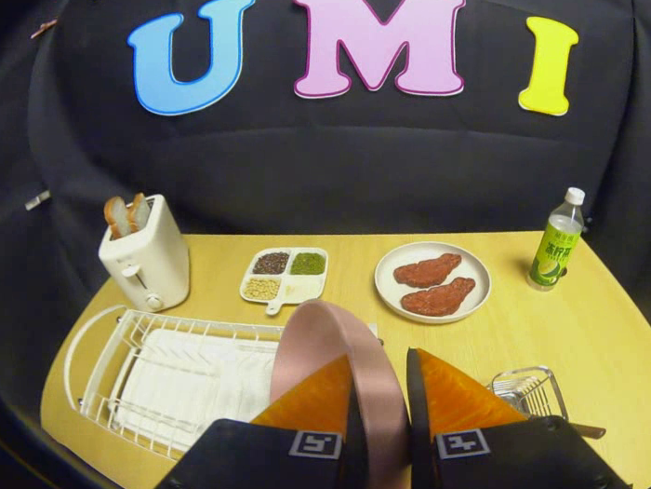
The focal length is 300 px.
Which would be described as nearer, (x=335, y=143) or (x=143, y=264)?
(x=143, y=264)

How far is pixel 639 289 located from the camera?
1.743 ft

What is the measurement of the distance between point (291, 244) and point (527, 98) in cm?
63.0

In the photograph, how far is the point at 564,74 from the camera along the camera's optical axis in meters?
0.422

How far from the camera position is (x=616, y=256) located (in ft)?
2.040

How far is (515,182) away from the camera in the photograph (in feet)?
1.987

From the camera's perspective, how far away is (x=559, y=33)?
0.355 m

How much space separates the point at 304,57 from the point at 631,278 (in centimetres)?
110.1

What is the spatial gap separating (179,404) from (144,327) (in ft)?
0.615

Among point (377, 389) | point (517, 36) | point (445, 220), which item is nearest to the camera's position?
point (377, 389)

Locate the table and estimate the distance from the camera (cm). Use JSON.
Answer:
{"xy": [607, 331], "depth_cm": 31.6}

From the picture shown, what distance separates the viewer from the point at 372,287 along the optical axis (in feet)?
1.644

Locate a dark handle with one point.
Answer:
(584,430)

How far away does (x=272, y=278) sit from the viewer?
1.727 feet

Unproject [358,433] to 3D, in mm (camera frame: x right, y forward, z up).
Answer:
(6, 77, -67)

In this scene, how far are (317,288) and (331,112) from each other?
368 mm

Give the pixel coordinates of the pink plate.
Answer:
(338, 349)

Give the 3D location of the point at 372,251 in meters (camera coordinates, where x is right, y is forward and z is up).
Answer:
(0.090, 0.585, -0.015)

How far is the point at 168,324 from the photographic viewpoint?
46.4 cm

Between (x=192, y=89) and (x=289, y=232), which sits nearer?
(x=192, y=89)
